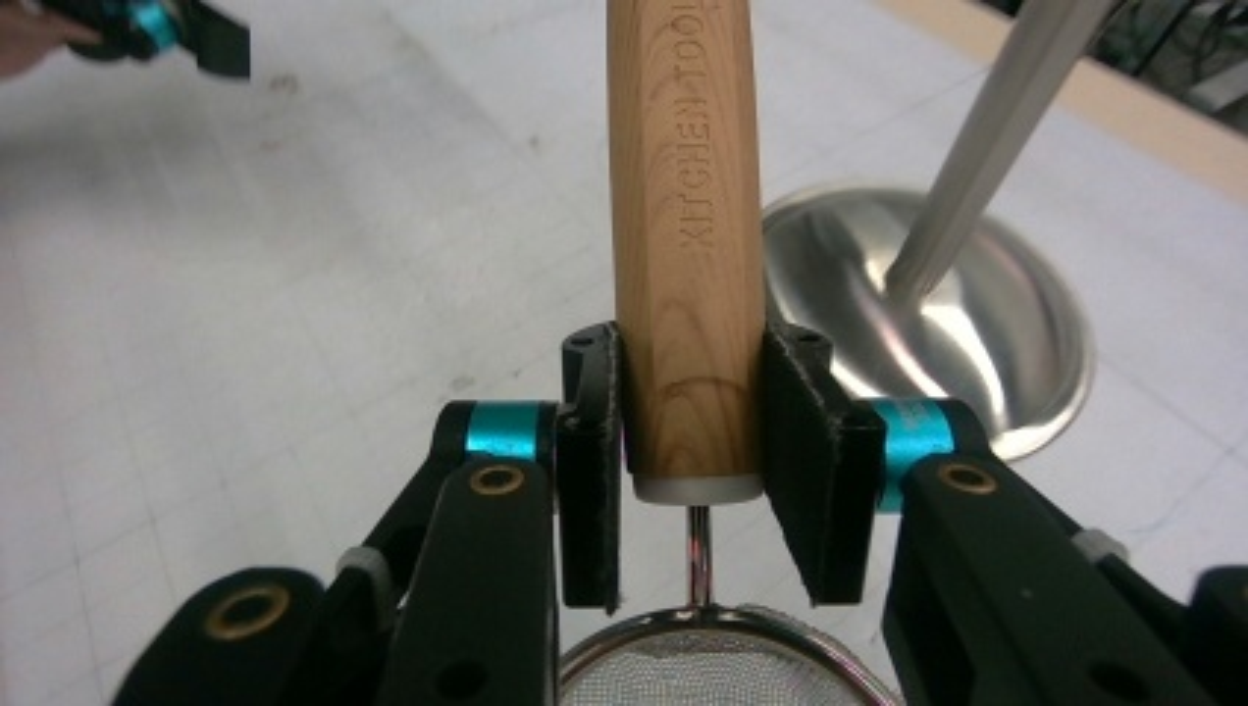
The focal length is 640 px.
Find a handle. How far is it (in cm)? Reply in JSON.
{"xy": [687, 225], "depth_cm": 8.8}
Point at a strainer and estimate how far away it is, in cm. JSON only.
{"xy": [704, 654], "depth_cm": 8.4}
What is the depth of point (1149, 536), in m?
0.21
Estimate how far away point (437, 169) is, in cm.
31.8
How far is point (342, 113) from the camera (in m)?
0.35
